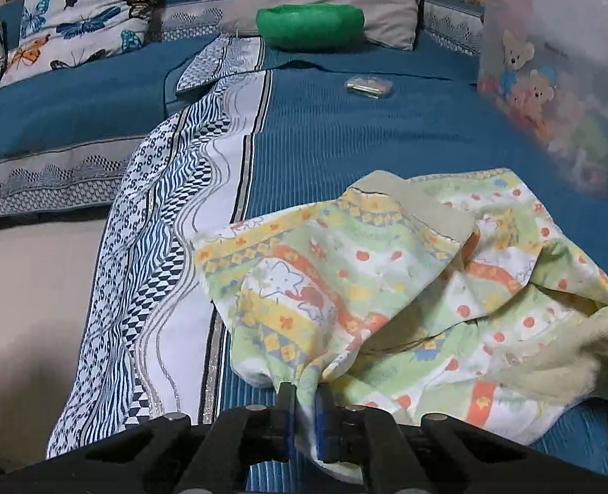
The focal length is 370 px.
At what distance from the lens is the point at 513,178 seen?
0.340 meters

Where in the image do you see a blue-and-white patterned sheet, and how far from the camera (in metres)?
(172, 249), 0.284 metres

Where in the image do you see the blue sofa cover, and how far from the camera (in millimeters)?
[352,140], 409 millimeters

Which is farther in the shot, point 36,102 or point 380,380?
point 36,102

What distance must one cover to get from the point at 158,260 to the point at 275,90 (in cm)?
33.2

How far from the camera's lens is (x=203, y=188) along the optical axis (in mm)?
342

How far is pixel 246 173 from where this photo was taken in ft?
1.183

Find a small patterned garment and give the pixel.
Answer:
(378, 290)

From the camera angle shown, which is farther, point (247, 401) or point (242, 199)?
point (242, 199)

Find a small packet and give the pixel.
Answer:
(370, 86)

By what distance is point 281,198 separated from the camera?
32.6cm

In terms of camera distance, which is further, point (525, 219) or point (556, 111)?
point (556, 111)

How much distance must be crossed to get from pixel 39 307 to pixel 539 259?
2.879 ft

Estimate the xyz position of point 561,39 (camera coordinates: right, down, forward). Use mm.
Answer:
(340, -299, 355)

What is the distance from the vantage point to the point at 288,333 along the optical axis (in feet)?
0.564

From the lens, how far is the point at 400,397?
0.581 feet

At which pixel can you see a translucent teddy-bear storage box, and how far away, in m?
(592, 95), 0.335 m

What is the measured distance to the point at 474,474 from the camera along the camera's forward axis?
0.190 feet

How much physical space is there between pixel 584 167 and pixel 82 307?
90.9 cm

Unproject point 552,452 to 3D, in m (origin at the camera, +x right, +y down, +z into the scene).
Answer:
(0.152, 0.117, 0.161)

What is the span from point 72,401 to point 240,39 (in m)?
1.072

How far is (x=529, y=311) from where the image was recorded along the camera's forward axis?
0.223 meters
